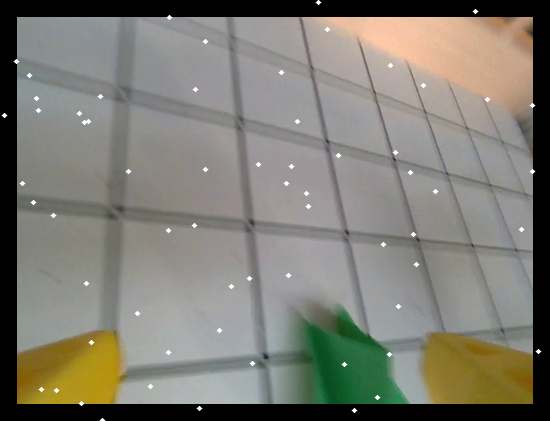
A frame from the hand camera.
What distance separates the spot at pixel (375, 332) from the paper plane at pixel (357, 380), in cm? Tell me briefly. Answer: It comes to 6.4 centimeters.
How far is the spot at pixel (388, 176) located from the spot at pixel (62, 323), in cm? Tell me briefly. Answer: Roughly 34.0 centimeters in a straight line.
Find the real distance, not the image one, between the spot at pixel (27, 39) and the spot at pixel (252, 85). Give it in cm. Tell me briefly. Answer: Close to 18.2 centimeters.
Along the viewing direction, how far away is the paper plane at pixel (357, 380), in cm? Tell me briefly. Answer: Close to 24.6 centimeters.
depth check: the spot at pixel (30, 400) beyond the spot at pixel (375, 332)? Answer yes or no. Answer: No
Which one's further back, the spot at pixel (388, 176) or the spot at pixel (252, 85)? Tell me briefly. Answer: It's the spot at pixel (388, 176).
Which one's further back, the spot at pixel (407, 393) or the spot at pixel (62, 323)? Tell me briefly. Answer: My answer is the spot at pixel (407, 393).
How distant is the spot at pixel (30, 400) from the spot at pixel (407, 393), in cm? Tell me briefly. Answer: Around 30.4 centimeters, point to point.
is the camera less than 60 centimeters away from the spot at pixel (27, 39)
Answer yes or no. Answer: Yes
